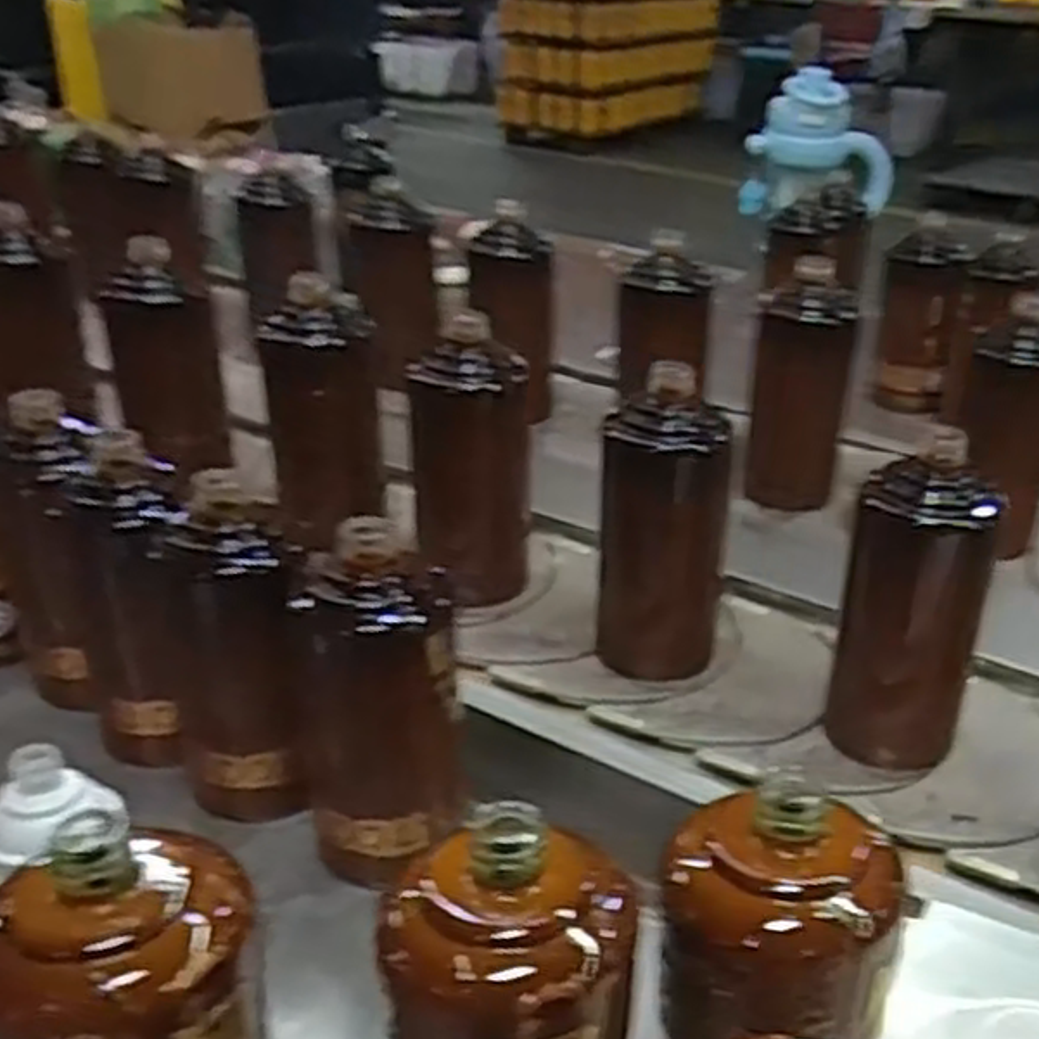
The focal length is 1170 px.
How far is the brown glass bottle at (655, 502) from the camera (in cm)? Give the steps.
Edge pixels: (669, 361), (659, 682)
Physical size ≈ 20.1 cm
Size in the image = √((669 - 659)² + (682 - 361)²) = 321 px
Distance from the camera = focal length · physical size / size in the image = 1170 · 20.1 / 321 = 73.3 cm
